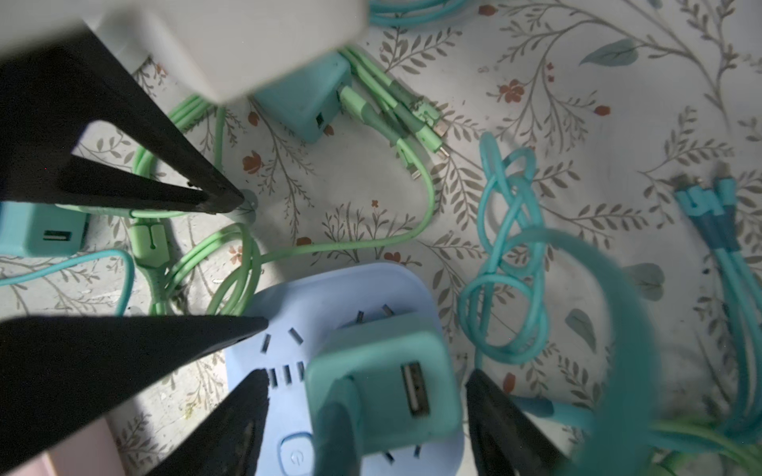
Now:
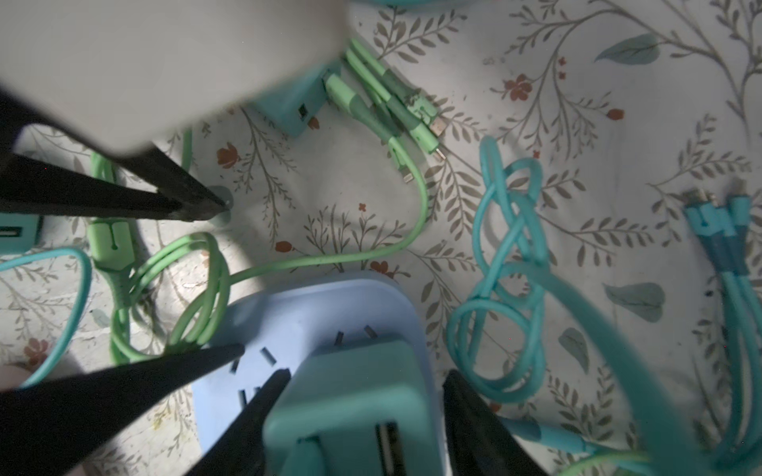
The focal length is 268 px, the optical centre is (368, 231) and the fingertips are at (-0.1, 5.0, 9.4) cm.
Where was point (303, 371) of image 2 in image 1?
[331, 337]
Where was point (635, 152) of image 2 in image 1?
[623, 143]
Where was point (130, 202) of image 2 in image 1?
[165, 195]
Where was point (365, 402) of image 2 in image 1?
[392, 346]
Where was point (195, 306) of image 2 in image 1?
[229, 281]
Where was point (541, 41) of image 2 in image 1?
[529, 49]
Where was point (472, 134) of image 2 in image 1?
[471, 134]
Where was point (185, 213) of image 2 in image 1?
[210, 205]
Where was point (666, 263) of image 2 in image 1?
[662, 244]
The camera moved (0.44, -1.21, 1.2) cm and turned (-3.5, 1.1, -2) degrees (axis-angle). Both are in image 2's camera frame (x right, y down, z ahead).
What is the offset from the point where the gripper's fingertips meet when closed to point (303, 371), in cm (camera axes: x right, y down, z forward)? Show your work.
Match in image 1: (331, 337)
Lens distortion: small
Corrected for the turn = (331, 337) rotated by (3.5, -1.1, 2) degrees = (323, 317)
Parallax in y = 317 - 371 = -54 px
Pixels from centre = 317 - 231 = 86 px
Depth = (focal length · move down - pixels from centre · move ahead) / parallax = (268 · (-1.21) - 86 · 1.2) / (-54) = (-324.28 - 103.2) / (-54) = -427.48 / (-54) = 7.9 cm
Right of the camera ≈ -1.9 cm
Down from the camera ≈ 3.9 cm
From the fingertips = (right, down, depth) - fingertips = (-1.9, 3.9, 7.9) - (-0.1, 5.0, 9.4) = (-1.8, -1.1, -1.5) cm
Is that point where the fingertips would close? maybe
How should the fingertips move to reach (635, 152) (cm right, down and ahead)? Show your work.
Match in image 1: (623, 143)
Lens distortion: small, but non-square pixels can throw off triangulation
Depth ≈ 13.6 cm
Right of the camera ≈ 13.7 cm
Down from the camera ≈ -3.8 cm
From the fingertips = (right, down, depth) - fingertips = (13.7, -3.8, 13.6) - (-0.1, 5.0, 9.4) = (13.8, -8.8, 4.2) cm
Is that point where the fingertips would close? no
